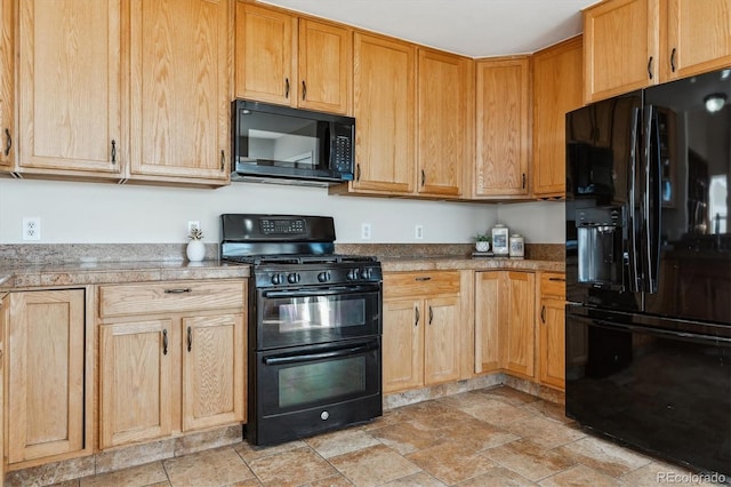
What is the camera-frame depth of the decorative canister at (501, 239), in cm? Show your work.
Edges: (500, 223), (500, 255)
Physical span parallel to the image plane ≈ 24.6 cm
Apparent span = 255 - 223 = 32 px
Focal length ≈ 490 px
Depth = focal length · physical span / apparent span = 490 · 24.6 / 32 = 376.7 cm
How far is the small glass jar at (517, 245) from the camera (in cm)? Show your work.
Edges: (517, 233), (516, 257)
Physical span parallel to the image plane ≈ 18.1 cm
Apparent span = √((517 - 516)² + (257 - 233)²) = 24 px
Depth = focal length · physical span / apparent span = 490 · 18.1 / 24 = 369.5 cm
